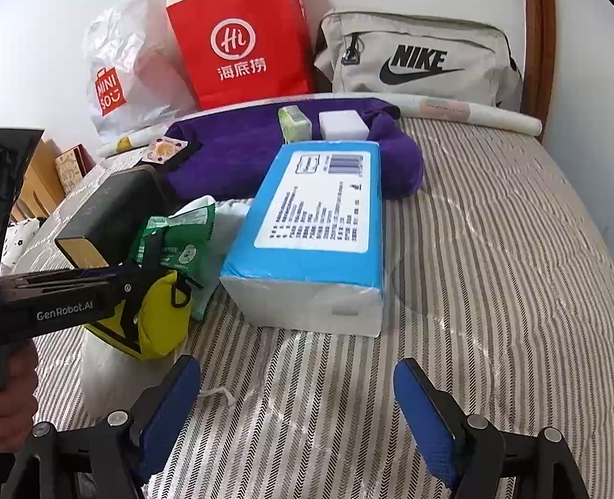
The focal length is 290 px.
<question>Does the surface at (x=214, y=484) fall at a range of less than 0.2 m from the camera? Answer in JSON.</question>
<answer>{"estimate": true}</answer>
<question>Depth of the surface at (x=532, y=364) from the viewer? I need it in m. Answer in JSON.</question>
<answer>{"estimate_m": 0.143}</answer>
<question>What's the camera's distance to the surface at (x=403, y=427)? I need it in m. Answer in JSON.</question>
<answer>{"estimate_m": 0.136}</answer>
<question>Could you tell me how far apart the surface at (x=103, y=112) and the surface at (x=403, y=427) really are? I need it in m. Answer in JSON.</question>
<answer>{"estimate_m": 0.722}</answer>
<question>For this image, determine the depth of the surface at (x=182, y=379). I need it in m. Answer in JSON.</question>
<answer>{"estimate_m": 0.088}</answer>
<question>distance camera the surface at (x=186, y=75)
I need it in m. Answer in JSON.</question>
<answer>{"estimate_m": 0.510}</answer>
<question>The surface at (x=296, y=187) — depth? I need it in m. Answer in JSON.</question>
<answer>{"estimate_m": 0.200}</answer>
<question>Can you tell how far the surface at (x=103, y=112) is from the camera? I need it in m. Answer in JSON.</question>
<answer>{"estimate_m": 0.468}</answer>
